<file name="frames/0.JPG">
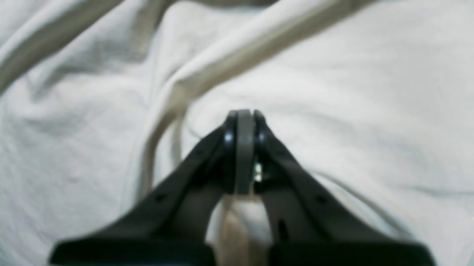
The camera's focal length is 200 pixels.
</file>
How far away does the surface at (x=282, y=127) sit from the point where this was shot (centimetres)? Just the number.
13.1

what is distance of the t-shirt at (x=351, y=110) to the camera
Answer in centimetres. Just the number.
12.6

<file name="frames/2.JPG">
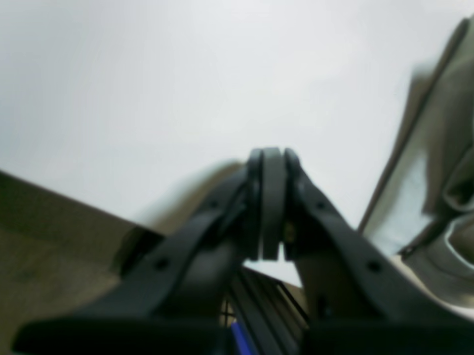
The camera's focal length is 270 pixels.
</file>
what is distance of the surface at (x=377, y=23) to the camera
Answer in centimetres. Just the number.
12.7

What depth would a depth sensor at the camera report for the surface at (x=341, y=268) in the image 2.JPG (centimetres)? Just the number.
6.4

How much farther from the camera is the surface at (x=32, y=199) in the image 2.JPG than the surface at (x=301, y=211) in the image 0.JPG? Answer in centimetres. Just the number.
68.4

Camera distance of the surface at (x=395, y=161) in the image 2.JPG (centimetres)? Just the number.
16.4

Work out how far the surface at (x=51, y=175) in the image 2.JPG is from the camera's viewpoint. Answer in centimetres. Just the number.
10.4

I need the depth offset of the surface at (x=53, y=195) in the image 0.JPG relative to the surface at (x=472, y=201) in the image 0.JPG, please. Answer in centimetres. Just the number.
2.4

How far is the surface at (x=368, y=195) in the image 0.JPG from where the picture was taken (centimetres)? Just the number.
12.1

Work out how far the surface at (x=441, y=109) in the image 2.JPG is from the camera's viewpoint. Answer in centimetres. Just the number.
15.5

